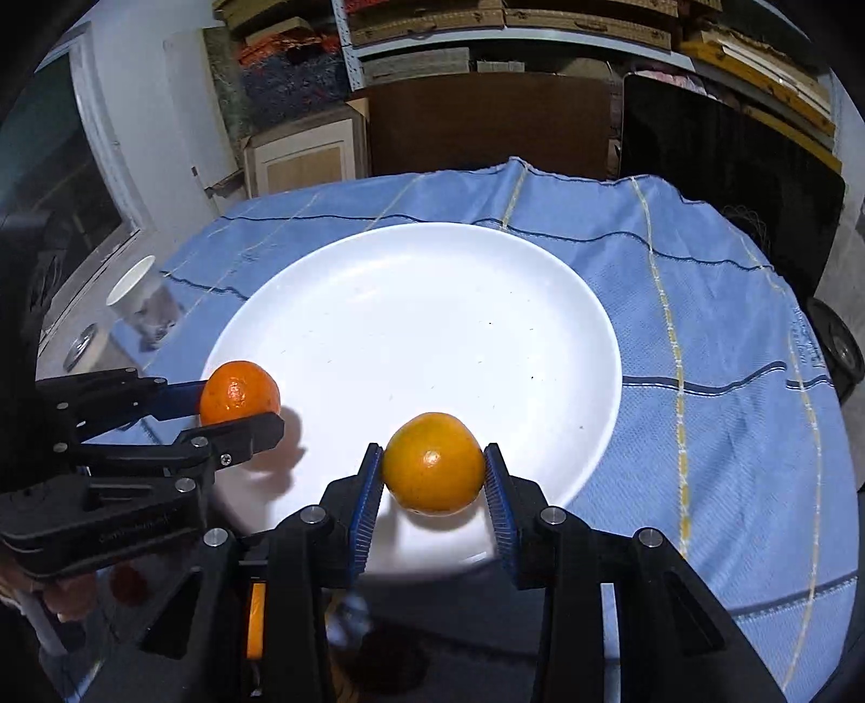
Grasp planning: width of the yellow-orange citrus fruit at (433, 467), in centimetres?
Around 3.7 centimetres across.
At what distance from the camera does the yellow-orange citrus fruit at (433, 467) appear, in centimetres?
10.9 centimetres or so.
